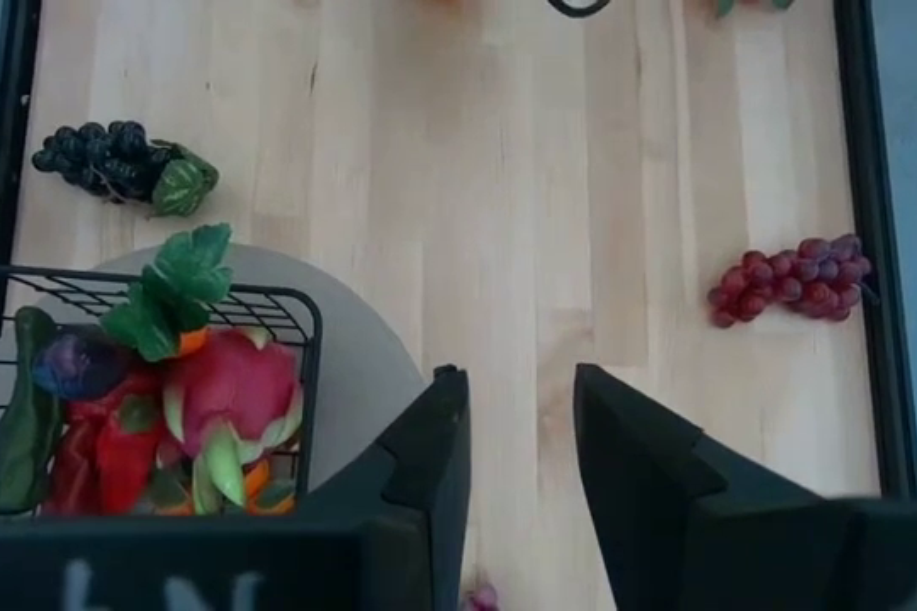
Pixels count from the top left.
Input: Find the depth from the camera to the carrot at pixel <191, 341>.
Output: Approximately 0.317 metres.
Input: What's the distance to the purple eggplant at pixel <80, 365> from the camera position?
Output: Approximately 0.268 metres.
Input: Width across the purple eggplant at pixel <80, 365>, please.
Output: Approximately 0.037 metres.
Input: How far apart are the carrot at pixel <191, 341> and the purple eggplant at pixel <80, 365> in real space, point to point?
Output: Approximately 0.059 metres.
